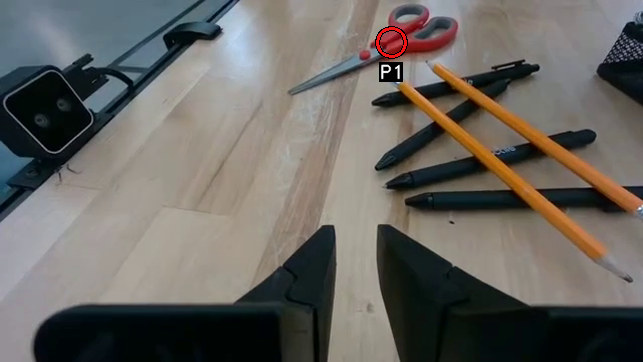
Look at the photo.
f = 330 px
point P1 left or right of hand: right
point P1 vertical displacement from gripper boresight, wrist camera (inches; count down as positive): -3
